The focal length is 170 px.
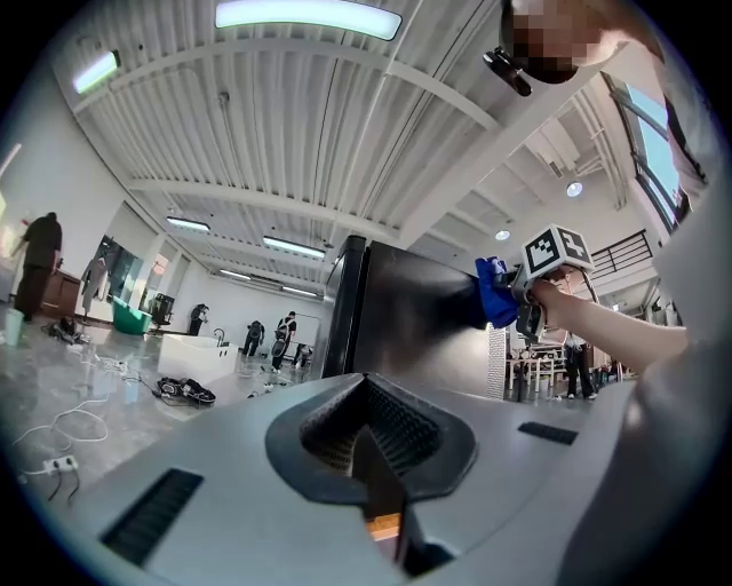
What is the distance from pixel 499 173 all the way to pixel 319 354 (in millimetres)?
4944

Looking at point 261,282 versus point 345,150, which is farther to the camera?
point 261,282

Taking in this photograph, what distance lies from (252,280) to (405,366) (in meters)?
5.424

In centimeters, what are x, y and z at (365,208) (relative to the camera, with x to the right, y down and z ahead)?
(2.2, -119.1, 241.5)

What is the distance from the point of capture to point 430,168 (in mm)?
1640

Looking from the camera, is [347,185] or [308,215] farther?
[308,215]

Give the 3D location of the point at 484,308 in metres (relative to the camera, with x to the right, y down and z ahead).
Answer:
(0.250, 0.039, 0.316)

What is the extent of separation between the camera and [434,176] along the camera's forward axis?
1.735 meters

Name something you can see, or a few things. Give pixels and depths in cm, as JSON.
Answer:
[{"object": "cloth", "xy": [496, 291], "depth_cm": 29.9}, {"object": "fridge", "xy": [394, 308], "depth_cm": 26.1}]

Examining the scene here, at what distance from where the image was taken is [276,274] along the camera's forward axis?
4656mm

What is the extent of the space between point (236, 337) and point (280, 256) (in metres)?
2.633

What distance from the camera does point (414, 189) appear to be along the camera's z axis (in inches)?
77.31

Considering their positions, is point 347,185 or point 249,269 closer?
point 347,185

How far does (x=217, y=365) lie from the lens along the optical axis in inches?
90.86

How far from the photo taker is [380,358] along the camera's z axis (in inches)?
9.19

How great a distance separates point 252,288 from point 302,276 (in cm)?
153.4

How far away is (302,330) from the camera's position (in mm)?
4571

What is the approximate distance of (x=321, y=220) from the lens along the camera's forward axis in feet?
8.242
